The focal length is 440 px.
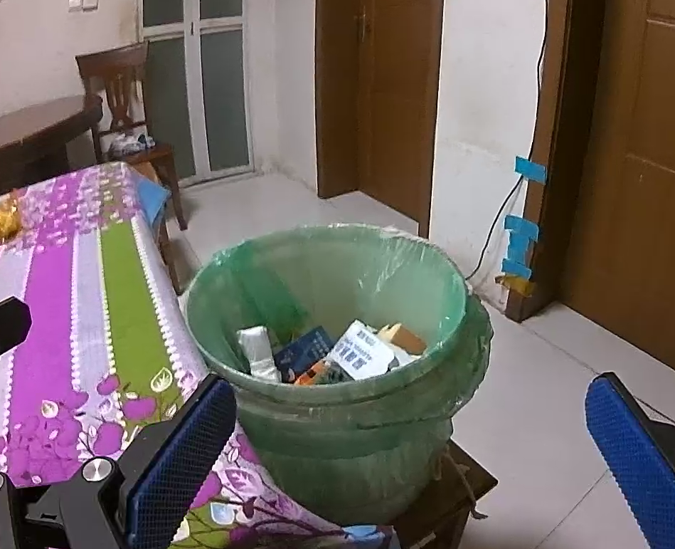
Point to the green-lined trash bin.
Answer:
(340, 407)

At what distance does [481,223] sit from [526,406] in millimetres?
659

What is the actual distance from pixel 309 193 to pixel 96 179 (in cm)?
191.8

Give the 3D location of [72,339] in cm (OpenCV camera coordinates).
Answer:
(-21.4, 5.3, 30.1)

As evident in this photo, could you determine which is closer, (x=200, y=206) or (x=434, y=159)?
(x=434, y=159)

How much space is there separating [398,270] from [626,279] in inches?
46.19

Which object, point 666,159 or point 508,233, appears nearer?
point 666,159

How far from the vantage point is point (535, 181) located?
1202mm

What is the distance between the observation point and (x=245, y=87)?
2.558m

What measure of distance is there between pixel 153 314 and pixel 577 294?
1496 millimetres

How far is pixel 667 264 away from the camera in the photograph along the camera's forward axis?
107.5 cm

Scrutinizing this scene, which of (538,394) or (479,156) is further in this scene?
(479,156)

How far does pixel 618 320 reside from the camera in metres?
1.296

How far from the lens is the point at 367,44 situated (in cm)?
201.8

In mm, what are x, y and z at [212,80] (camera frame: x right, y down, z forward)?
(-811, -1167, 2446)

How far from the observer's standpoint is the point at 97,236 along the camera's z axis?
1.503 ft

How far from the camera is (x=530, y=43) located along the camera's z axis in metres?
1.051

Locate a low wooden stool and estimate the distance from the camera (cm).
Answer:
[454,507], 44.3 cm

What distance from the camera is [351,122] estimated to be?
228.5cm
